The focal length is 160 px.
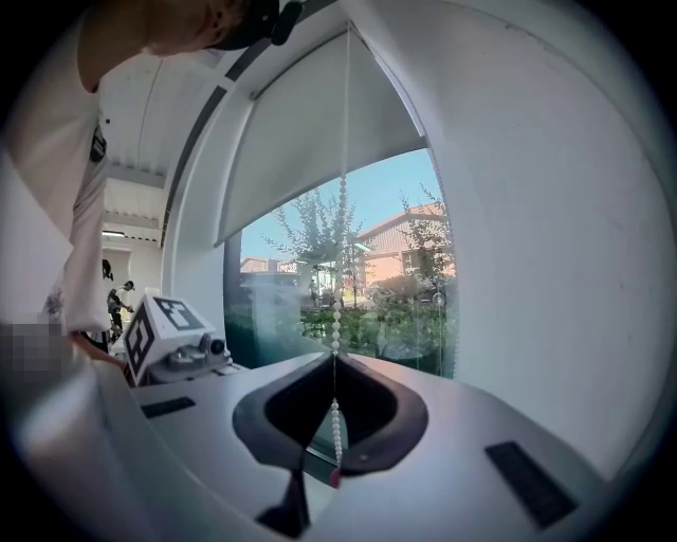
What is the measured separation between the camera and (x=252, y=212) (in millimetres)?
423

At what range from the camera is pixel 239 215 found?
469 mm

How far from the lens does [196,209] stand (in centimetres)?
49.2

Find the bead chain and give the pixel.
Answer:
(340, 265)

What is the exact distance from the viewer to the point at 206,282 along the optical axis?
52.2 cm

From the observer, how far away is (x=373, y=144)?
0.781ft

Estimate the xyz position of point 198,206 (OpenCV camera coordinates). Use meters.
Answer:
(-0.572, -0.267, 0.500)

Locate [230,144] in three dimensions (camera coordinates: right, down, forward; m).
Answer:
(-0.561, -0.662, 0.598)

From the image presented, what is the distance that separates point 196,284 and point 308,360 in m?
0.65

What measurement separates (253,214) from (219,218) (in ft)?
1.02

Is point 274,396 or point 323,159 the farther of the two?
point 323,159

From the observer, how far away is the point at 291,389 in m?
0.07

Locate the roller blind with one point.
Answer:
[317, 137]

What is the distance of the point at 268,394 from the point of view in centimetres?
5.6

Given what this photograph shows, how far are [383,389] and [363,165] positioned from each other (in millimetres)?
305

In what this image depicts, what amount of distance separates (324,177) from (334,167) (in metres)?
0.03

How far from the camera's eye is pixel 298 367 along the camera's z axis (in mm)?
82
